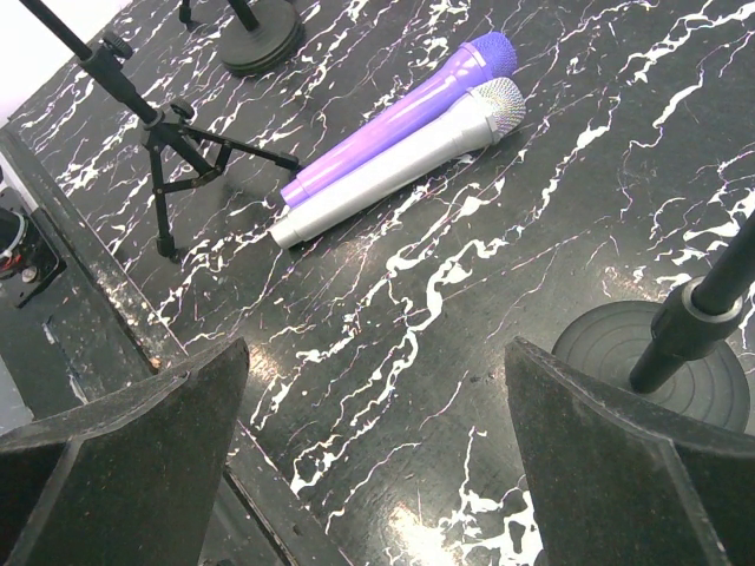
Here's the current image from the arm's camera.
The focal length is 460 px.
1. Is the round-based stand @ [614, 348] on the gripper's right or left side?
Right
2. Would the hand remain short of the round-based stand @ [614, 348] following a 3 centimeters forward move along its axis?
Yes
